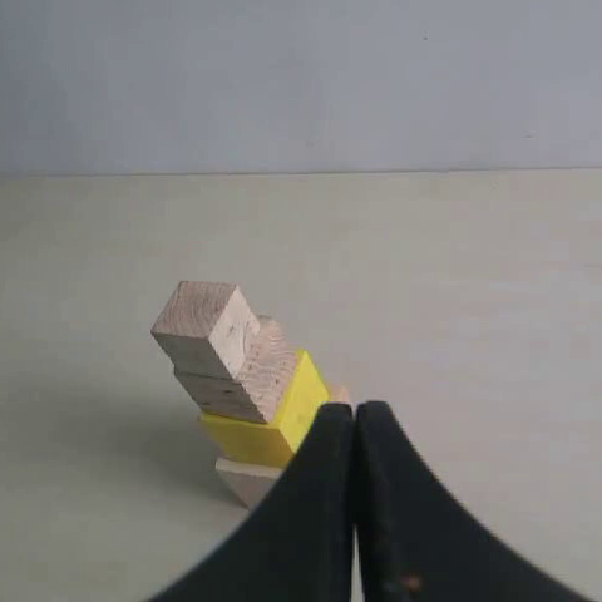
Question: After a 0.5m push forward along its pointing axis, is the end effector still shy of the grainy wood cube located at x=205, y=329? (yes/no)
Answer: No

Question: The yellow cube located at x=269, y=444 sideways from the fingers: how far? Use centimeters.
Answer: Something like 5.0cm to the left.

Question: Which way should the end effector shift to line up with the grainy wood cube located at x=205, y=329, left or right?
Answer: Left, judging by the image.

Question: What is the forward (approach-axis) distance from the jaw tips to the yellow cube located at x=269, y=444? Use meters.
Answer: About 0.239m along the axis.

